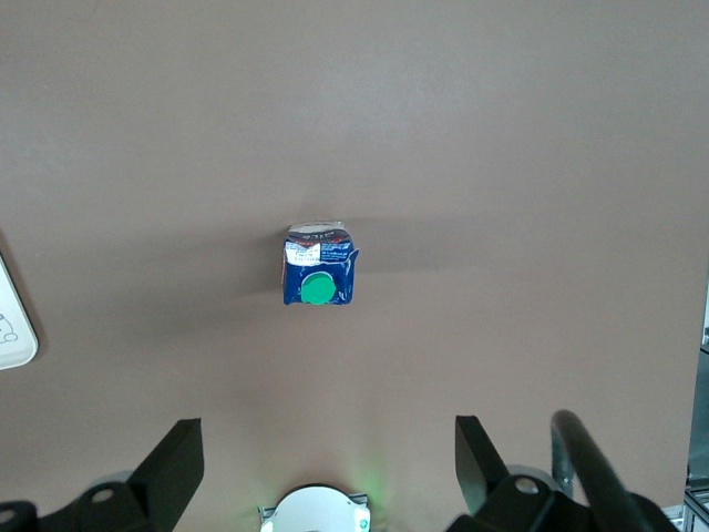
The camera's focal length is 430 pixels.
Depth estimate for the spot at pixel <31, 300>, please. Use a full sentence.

From the lens, the spot at pixel <31, 300> is about 60.7 cm away.

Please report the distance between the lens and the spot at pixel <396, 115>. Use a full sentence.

The photo places the spot at pixel <396, 115> at a depth of 57.6 cm.

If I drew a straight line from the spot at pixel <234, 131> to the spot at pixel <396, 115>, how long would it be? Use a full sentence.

From the spot at pixel <234, 131> to the spot at pixel <396, 115> it is 21.7 cm.

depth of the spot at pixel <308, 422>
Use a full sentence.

In camera coordinates, the spot at pixel <308, 422> has a depth of 68.8 cm.

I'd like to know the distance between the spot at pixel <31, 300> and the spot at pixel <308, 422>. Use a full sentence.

Between the spot at pixel <31, 300> and the spot at pixel <308, 422>, the distance is 44.4 cm.

